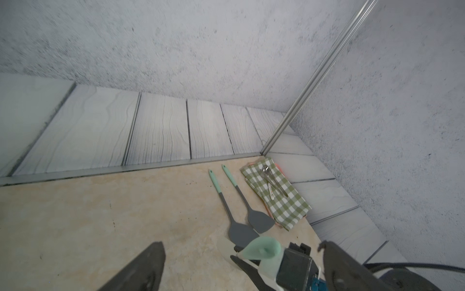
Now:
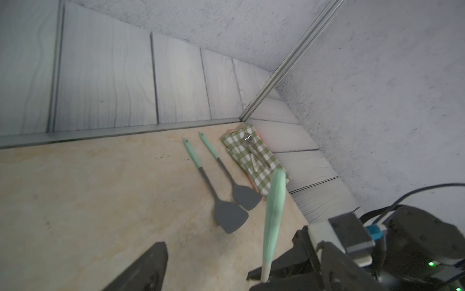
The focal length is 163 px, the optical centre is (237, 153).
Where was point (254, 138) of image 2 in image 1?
[272, 169]
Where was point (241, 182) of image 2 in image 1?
[256, 208]
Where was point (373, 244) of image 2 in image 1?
moved
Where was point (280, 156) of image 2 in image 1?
[298, 186]
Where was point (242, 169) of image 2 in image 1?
[258, 196]
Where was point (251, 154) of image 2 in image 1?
[269, 184]
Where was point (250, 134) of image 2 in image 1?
[268, 166]
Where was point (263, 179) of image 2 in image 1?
[280, 207]
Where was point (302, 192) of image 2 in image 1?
[323, 224]
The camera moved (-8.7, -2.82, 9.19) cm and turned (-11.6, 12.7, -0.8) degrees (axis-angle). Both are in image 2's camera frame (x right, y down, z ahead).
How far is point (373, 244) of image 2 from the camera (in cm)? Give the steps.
Match in image 1: it moved, so can't triangulate
Estimated depth: about 13.0 cm
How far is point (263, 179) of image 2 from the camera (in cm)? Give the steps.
Match in image 1: (280, 207)
Lens distortion: small
Without the rotation = (280, 207) rotated by (11.6, -12.7, 0.8) degrees = (241, 171)
Disparity in x = 241 - 263 = -22 px
Pixels from centre = 241 - 237 = 4 px
Depth = (focal length * move right - pixels from centre * move ahead) / disparity = (163 * (-8.7) - 4 * 9.19) / (-22) = (-1418.1 - 36.76) / (-22) = -1454.86 / (-22) = 66.1 cm
